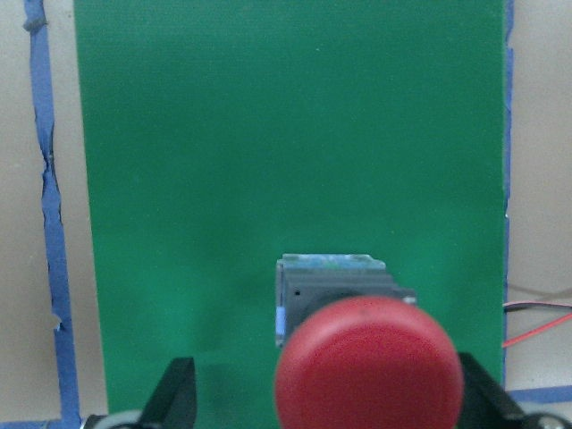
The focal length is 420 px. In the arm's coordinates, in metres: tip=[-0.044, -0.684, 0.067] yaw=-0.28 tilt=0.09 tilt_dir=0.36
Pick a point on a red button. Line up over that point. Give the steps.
Red button: at (370, 362)
Going straight down, the gripper lands at: (318, 364)
Offset right in the image ~ 0.005 m
Offset up in the image ~ 0.024 m
Image right, in the arm's axes = (cos(yaw), sin(yaw)) = (cos(-0.28), sin(-0.28)) = (0.961, -0.276)
Image up, in the arm's axes = (-sin(yaw), cos(yaw)) = (0.276, 0.961)
Move = offset right * image right + offset up * image up = 0.005 * (0.961, -0.276) + 0.024 * (0.276, 0.961) = (0.011, 0.022) m
New position = tip + move = (-0.044, -0.684) + (0.011, 0.022) = (-0.033, -0.662) m
Distance to move = sqrt(0.011**2 + 0.022**2) = 0.025 m
Lined up before the move (within 0.02 m)? 0.025 >= 0.02, so no
